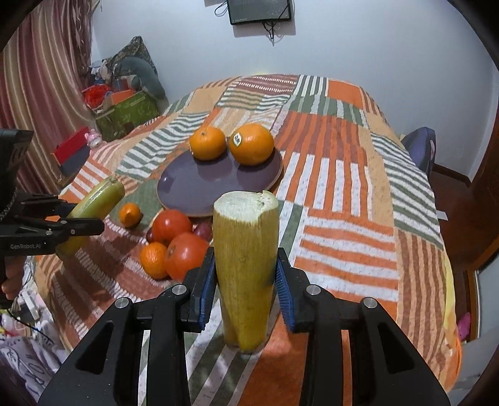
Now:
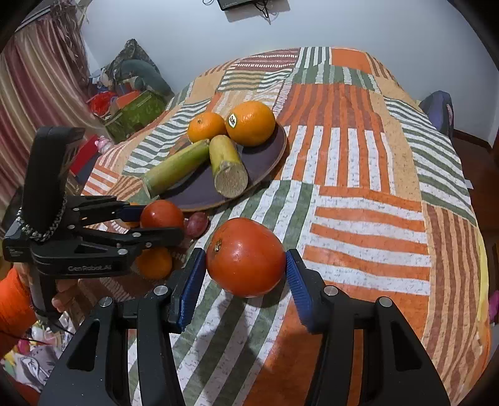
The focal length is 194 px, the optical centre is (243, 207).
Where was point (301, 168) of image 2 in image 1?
[293, 191]
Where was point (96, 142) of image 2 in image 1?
[86, 135]
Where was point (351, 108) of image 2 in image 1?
[341, 141]
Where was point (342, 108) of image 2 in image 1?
[333, 140]
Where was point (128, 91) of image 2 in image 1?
[124, 88]
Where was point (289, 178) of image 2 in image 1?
[283, 198]
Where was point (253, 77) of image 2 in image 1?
[252, 98]
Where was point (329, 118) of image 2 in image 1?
[320, 148]
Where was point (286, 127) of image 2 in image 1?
[282, 152]
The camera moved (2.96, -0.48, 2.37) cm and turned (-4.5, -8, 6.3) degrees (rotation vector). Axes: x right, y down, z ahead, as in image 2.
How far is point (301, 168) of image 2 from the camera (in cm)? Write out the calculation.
In image 1: (293, 191)
Lens distortion: small
With the camera's turn undone = (293, 191) rotated by (4.5, 8, -6.3) degrees = (321, 167)
Shift in x = 321 − 301 = 20 px
Pixels from centre = 321 − 243 = 78 px
Depth = (focal length × move right − pixels from centre × move ahead) / shift = (194 × 2.96 − 78 × 2.37) / 20 = (574.24 − 184.86) / 20 = 389.38 / 20 = 19.5 cm
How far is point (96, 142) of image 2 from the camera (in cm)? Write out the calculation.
In image 1: (86, 135)
Lens distortion: too large to triangulate
Depth by eye ≈ 82.9 cm
